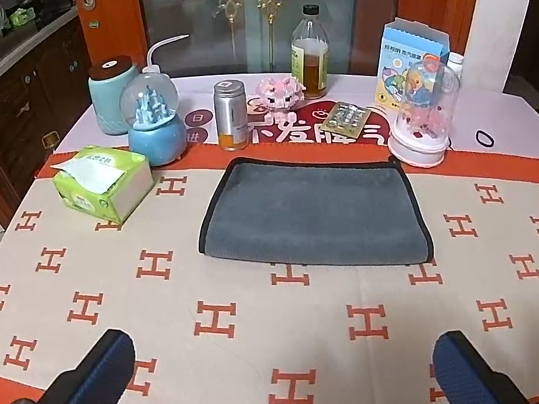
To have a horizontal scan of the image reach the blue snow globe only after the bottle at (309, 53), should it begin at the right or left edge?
Right.
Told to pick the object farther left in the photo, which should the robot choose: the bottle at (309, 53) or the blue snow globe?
The blue snow globe.
